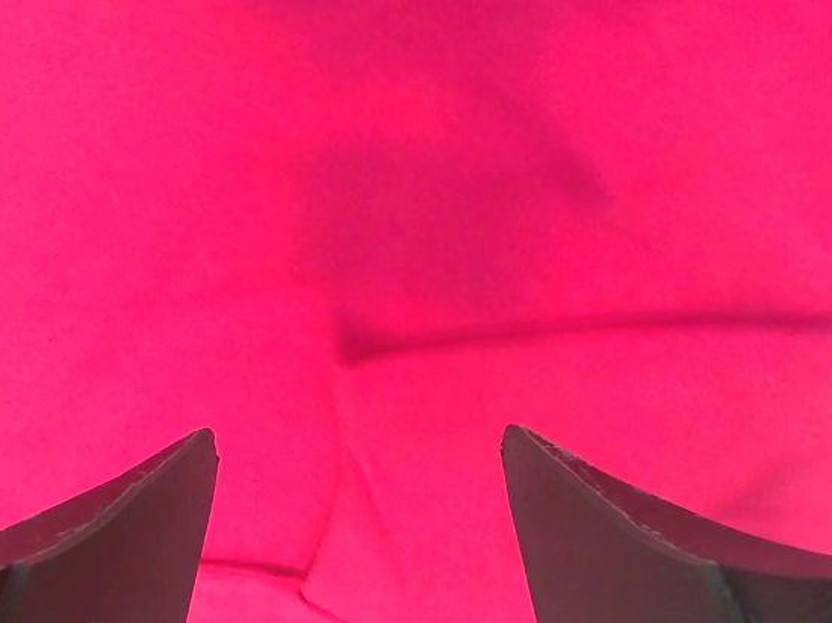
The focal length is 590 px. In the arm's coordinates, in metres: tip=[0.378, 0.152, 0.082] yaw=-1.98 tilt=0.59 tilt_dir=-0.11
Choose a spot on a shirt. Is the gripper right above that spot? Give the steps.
Shirt: at (377, 301)
Spot straight below the gripper: (396, 363)
Offset right in the image ≈ -0.006 m
Offset up in the image ≈ 0.022 m
Image right, in the arm's axes = (cos(yaw), sin(yaw)) = (cos(-1.98), sin(-1.98)) = (-0.398, -0.917)
Image up, in the arm's axes = (-sin(yaw), cos(yaw)) = (0.917, -0.398)
Move = offset right × image right + offset up × image up = -0.006 × (-0.398, -0.917) + 0.022 × (0.917, -0.398) = (0.023, -0.003) m
New position = tip + move = (0.378, 0.152) + (0.023, -0.003) = (0.401, 0.149) m
Distance to move = √(0.023² + (-0.003)²) = 0.023 m
Lined up (within 0.02 m)? 0.023 ≥ 0.02, so no
